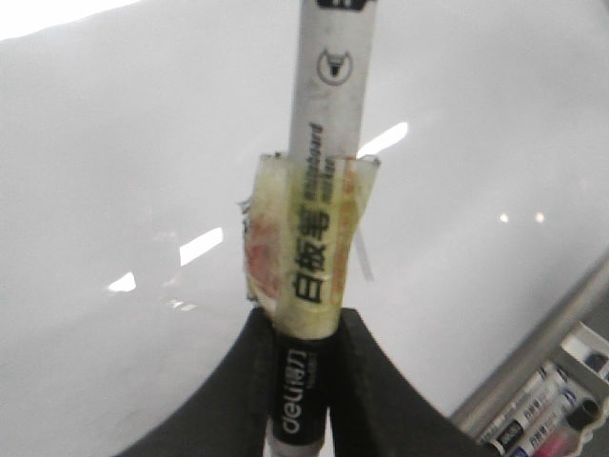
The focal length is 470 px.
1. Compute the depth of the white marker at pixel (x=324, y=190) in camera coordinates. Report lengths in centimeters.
Roughly 9.8 centimeters from the viewpoint.
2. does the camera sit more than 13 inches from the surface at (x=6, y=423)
No
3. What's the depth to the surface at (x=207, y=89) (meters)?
The surface at (x=207, y=89) sits about 0.240 meters away.
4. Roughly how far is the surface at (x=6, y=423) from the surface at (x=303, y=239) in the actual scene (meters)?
About 0.196 meters.
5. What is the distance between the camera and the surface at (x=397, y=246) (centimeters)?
The camera is 31.8 centimeters from the surface at (x=397, y=246).
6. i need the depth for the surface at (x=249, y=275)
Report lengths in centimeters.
Estimated at 11.4 centimeters.
